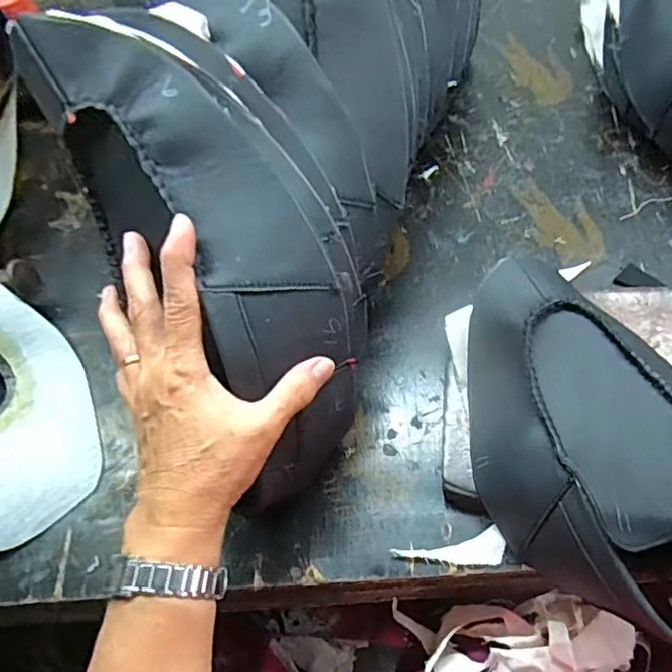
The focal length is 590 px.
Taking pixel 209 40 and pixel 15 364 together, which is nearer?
pixel 209 40

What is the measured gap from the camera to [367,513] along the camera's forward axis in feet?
1.321

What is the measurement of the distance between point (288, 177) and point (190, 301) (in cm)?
9.0

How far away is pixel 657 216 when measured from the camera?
0.499 metres

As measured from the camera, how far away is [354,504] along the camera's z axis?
0.409 meters

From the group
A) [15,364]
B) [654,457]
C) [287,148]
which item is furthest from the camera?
[15,364]

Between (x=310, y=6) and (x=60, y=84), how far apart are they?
143 millimetres

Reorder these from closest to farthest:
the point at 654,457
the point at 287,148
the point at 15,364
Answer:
the point at 654,457 < the point at 287,148 < the point at 15,364

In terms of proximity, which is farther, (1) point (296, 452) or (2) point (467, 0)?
(2) point (467, 0)

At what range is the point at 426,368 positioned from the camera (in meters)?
0.457

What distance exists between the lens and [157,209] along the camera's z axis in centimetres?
37.5

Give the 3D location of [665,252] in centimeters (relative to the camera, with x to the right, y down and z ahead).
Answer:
(28.2, -7.1, 47.8)

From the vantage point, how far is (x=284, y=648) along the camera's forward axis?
0.823 meters

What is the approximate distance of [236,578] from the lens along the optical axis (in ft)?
1.289

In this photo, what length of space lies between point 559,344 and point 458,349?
0.253 feet

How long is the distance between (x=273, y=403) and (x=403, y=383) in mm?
138

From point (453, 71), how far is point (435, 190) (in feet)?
0.306

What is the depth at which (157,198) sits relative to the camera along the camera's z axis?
37.2cm

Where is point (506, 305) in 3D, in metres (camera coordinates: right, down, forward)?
(0.119, -0.019, 0.396)

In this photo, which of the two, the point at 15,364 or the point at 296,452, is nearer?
the point at 296,452

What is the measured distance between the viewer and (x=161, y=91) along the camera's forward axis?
1.210ft

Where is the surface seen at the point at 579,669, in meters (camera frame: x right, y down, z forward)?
(0.180, 0.246, 0.372)

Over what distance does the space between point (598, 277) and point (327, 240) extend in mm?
245
